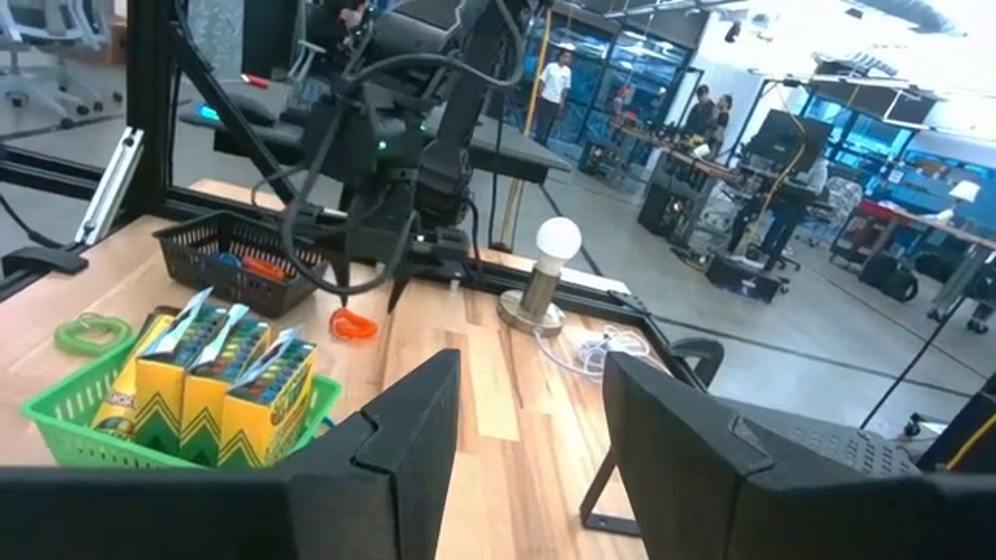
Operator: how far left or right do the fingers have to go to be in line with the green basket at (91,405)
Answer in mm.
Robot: It's 276 mm to the left.
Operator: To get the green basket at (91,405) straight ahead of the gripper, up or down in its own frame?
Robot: Move down.
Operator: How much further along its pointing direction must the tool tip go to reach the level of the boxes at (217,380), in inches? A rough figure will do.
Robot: Something like 6 in.
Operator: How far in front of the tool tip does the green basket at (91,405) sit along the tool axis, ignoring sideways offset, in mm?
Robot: About 183 mm, forward only.
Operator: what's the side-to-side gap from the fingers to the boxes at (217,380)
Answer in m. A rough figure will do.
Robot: 0.17 m to the left or so.
